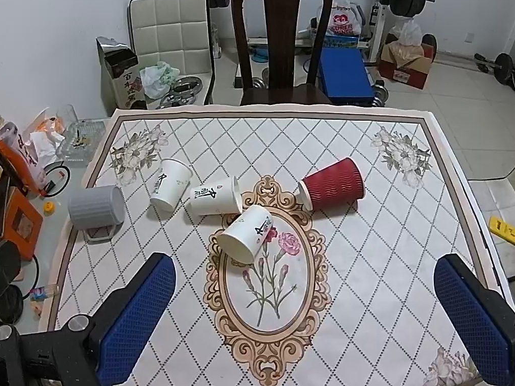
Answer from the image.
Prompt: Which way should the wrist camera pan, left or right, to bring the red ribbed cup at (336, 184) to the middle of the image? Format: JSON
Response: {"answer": "right"}

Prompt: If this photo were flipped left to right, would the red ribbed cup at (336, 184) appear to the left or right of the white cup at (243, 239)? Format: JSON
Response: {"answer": "left"}

